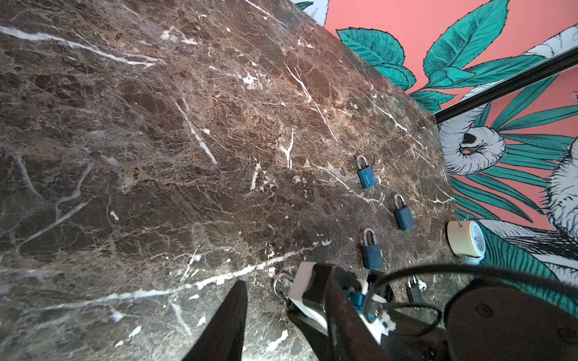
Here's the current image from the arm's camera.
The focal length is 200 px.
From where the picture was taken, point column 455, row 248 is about 523 mm away.
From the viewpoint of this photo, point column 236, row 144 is 275 mm away.
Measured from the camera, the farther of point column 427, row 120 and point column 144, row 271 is point column 427, row 120.
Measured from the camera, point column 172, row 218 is 212 mm away.
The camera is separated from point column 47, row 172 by 172 mm.
